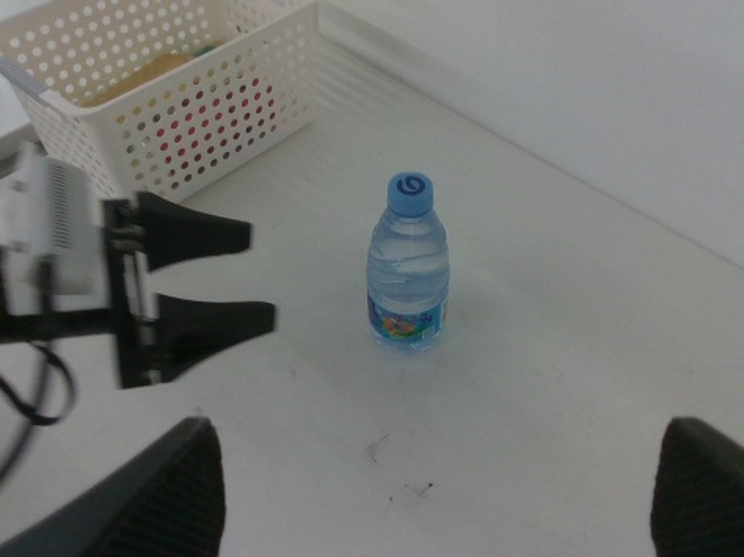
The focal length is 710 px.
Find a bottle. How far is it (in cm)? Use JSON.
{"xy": [407, 256], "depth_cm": 49.9}
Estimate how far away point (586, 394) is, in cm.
57.1
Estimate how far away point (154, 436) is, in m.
0.54
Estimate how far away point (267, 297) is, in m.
0.63
